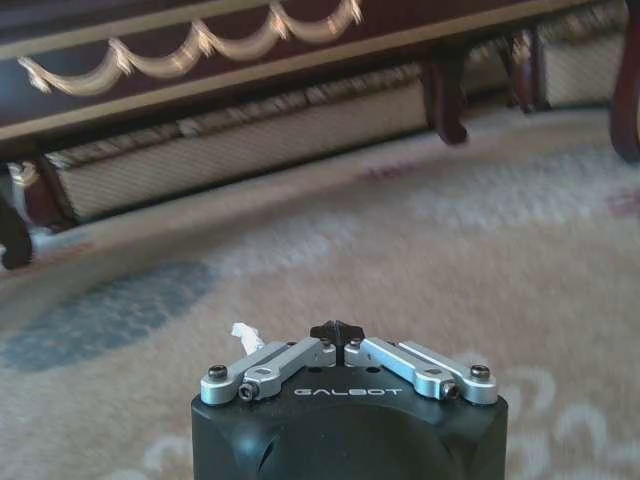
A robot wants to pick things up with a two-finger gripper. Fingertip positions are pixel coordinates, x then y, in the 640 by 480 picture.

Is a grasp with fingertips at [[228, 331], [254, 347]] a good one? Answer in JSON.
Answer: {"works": true}

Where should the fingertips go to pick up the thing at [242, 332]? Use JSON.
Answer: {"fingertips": [[236, 352], [249, 321]]}

